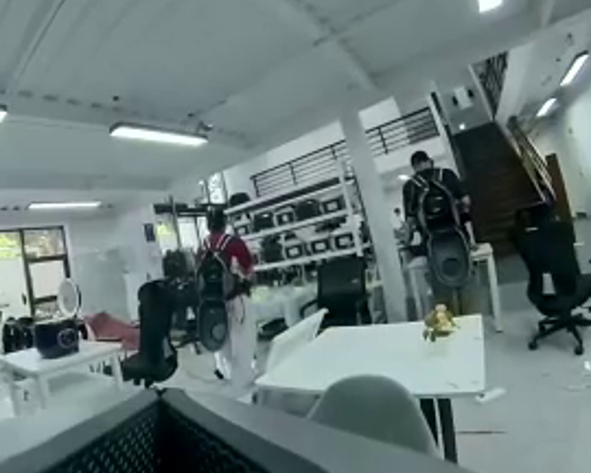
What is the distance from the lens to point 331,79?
385.1cm

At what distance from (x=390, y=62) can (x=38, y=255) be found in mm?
6004

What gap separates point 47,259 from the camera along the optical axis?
4.59 metres

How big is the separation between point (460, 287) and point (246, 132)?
334.2 centimetres

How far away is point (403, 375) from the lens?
1.02m

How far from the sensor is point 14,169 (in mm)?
3192

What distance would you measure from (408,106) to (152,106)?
321.72 inches

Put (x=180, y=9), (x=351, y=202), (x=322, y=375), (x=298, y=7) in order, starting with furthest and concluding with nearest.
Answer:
1. (x=351, y=202)
2. (x=298, y=7)
3. (x=180, y=9)
4. (x=322, y=375)

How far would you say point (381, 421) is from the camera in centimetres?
86.1

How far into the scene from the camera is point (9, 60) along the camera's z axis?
5.240 feet

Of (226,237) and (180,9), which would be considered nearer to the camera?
(180,9)

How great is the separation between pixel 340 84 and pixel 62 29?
320.3cm

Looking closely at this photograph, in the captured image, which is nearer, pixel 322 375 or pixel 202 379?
pixel 322 375

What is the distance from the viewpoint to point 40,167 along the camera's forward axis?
345.0cm

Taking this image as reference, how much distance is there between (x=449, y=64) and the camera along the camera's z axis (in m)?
3.71

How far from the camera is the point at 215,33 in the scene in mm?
2356

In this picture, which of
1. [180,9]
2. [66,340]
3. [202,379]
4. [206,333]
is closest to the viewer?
[66,340]

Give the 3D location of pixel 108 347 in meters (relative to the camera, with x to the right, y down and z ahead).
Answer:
(-1.133, 0.728, 1.804)

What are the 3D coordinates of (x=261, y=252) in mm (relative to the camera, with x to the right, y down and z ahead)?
(-451, 225, 4617)

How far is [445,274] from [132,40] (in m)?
3.21

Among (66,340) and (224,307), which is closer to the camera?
(66,340)

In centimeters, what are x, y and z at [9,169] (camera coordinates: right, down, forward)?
(-358.7, -90.7, 314.2)

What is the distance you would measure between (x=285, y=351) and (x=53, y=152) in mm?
3737
